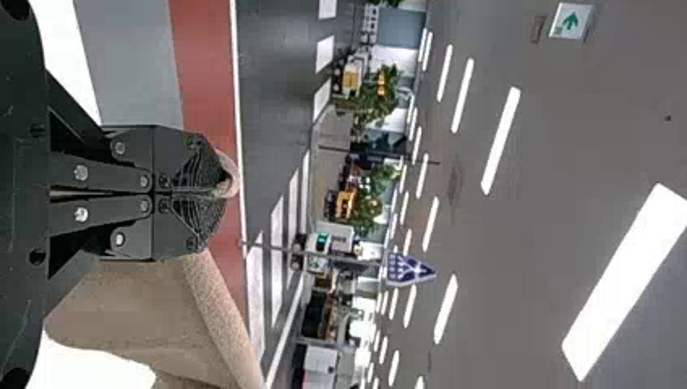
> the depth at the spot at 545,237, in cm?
Roughly 280.1 centimeters.
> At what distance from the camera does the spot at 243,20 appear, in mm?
Roughly 2983 millimeters.
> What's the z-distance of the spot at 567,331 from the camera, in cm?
236.4 centimeters from the camera.
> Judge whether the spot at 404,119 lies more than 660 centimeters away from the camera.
Yep
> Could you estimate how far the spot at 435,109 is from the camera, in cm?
Depth: 888.5 centimeters.
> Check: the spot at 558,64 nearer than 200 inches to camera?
Yep
